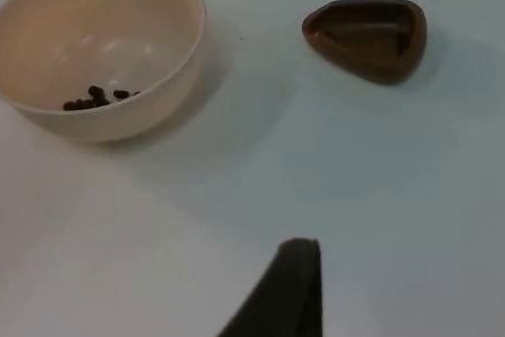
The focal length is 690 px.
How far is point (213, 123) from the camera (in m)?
0.49
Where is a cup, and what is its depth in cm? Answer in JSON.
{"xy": [367, 38], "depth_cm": 52.5}
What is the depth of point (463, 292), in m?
0.40
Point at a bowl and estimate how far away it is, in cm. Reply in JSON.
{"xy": [100, 44], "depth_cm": 51.9}
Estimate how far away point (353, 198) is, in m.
0.45
